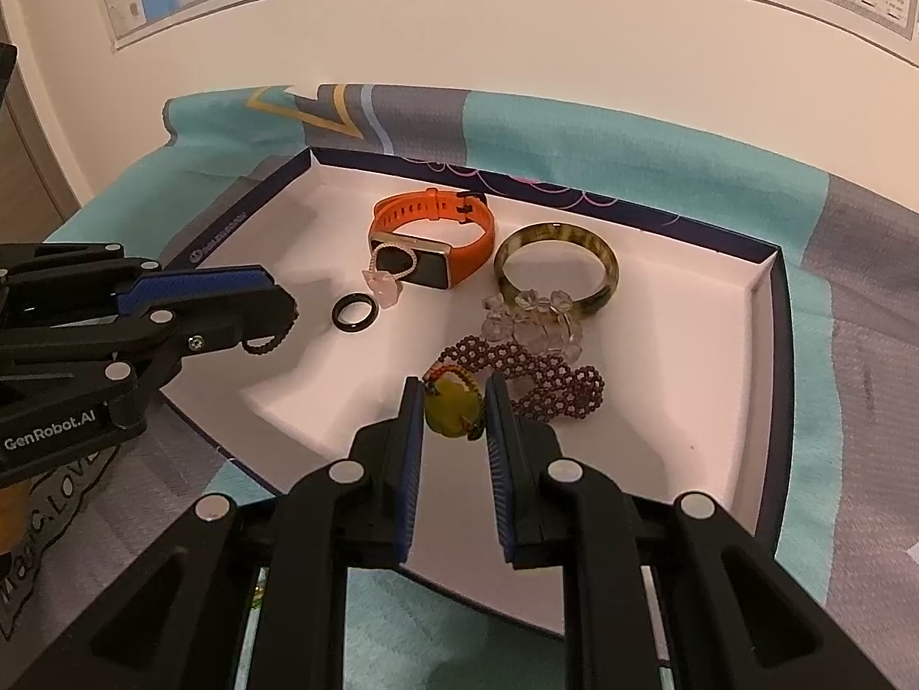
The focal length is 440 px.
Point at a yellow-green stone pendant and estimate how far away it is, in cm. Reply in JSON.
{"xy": [453, 409], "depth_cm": 11.9}
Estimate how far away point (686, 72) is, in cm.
21.7
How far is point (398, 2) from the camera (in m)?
0.272
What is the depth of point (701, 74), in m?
0.212
